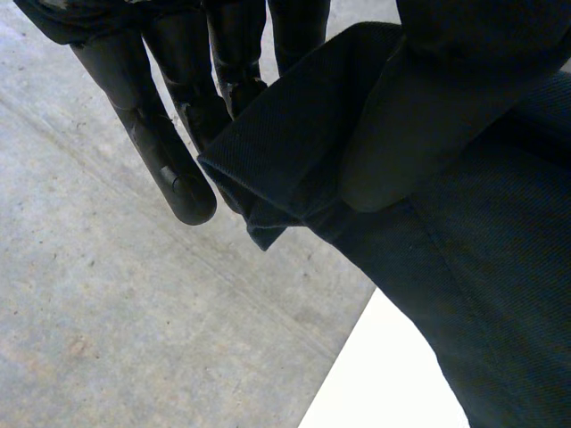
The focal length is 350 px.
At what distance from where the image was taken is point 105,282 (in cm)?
61.8

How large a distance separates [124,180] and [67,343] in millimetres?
301

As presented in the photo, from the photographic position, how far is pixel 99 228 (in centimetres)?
63.5

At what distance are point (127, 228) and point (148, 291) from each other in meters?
0.123

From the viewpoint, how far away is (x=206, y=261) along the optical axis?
26.94 inches

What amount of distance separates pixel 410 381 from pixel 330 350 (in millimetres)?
242

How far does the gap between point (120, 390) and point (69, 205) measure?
1.101ft

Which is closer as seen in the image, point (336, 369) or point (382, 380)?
point (382, 380)

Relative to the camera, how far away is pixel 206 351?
64.5cm

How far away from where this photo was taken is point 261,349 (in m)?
0.679

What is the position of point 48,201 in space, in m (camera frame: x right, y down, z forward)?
(-0.423, -0.028, 0.618)

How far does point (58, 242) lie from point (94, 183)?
0.399ft

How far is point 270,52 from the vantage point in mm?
851

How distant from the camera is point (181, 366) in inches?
24.58

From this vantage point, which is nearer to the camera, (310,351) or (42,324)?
(42,324)

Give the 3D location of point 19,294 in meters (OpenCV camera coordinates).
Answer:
(-0.440, 0.128, 0.571)

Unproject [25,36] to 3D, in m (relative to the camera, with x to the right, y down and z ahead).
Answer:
(-0.499, -0.346, 0.665)

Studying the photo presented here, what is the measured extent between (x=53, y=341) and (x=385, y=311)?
0.592 m

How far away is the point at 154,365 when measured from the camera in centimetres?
61.1

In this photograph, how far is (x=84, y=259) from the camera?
615mm
